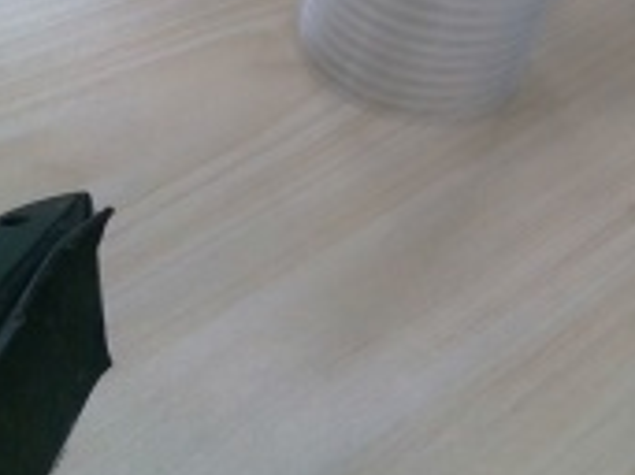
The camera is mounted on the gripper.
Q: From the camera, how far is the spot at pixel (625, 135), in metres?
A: roughly 0.237 m
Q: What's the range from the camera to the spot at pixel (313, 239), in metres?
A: roughly 0.198 m
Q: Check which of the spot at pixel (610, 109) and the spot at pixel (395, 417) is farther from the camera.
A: the spot at pixel (610, 109)
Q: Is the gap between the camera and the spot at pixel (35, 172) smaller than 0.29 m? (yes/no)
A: yes
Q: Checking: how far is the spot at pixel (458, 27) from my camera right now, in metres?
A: roughly 0.202 m
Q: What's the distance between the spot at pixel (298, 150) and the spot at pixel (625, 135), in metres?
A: roughly 0.100 m
